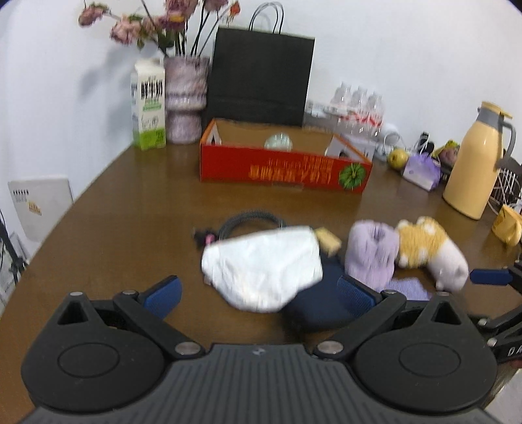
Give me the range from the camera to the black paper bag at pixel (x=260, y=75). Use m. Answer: The depth is 0.547 m.
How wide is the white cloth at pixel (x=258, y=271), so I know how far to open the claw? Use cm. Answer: 10.5 cm or so.
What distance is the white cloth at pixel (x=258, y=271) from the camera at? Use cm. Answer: Depth: 22.1 cm.
